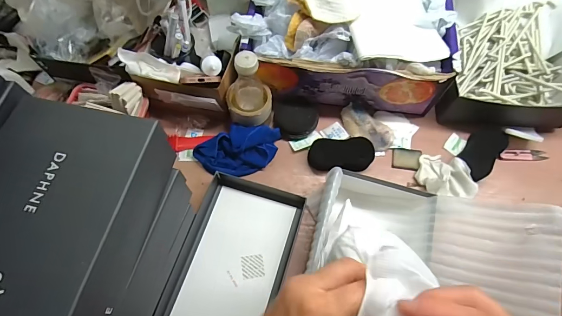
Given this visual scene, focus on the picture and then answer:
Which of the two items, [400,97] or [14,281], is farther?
[400,97]

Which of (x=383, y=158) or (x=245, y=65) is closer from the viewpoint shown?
(x=245, y=65)

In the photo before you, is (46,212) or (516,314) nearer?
(46,212)

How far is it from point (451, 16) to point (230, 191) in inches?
21.17

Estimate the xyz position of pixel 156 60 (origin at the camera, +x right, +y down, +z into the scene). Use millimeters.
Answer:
(-247, -193, 657)

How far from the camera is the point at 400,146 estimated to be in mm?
692

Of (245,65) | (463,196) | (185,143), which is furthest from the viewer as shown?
(185,143)

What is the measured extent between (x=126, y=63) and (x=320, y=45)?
1.217 ft

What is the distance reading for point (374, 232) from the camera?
596mm

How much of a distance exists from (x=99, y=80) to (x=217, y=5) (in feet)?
0.995

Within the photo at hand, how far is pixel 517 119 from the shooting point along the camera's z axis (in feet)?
2.184

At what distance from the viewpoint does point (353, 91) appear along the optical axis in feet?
2.191

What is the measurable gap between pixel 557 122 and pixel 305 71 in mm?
522

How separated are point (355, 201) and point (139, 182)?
372mm

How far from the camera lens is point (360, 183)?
0.596m

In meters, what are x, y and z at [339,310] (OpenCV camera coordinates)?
(0.039, 0.101, 0.220)

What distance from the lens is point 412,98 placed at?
0.666 m

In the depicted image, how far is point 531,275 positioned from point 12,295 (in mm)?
586

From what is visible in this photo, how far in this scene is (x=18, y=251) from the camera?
0.334 m

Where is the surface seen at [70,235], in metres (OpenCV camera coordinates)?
(-0.218, 0.080, 0.343)

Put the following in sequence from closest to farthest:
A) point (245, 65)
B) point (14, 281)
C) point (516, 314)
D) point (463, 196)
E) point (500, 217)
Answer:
point (14, 281), point (516, 314), point (500, 217), point (245, 65), point (463, 196)

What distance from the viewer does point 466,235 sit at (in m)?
0.504

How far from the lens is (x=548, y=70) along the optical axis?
2.231 ft
